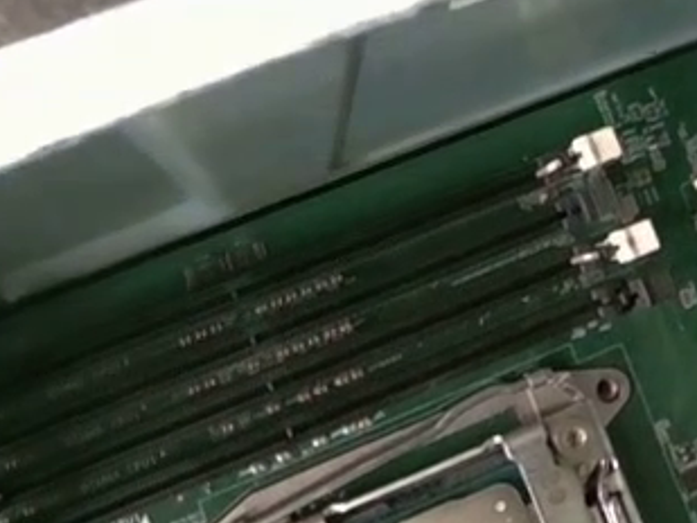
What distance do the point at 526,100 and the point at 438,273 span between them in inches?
1.66

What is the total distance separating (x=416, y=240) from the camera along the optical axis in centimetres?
19.1

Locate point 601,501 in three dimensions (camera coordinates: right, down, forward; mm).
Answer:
(53, 51, 186)

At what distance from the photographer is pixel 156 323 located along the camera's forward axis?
0.189 m

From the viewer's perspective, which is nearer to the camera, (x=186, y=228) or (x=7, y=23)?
(x=7, y=23)

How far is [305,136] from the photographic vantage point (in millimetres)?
134

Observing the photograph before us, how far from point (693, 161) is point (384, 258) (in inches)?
2.91

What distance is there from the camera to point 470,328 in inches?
7.48

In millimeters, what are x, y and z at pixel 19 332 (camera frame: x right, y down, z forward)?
(-68, 15, 188)

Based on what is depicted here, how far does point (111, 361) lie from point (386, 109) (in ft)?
0.280

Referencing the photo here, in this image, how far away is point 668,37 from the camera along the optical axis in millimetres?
184

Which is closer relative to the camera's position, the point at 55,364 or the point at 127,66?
the point at 127,66

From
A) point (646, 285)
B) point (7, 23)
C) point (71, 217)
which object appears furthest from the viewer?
point (646, 285)

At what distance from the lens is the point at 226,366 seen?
0.617 ft

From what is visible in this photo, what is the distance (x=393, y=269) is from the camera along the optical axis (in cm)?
19.0

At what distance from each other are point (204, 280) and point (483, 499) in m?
0.074

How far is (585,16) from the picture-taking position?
0.433ft

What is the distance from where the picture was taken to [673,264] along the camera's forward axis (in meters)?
0.196

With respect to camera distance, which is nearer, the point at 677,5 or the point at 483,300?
the point at 677,5

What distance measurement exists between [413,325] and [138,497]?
0.067 metres

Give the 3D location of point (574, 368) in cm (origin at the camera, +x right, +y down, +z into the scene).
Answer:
(4.9, 2.3, 19.3)

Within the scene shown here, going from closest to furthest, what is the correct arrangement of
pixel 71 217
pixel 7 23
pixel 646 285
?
pixel 7 23
pixel 71 217
pixel 646 285
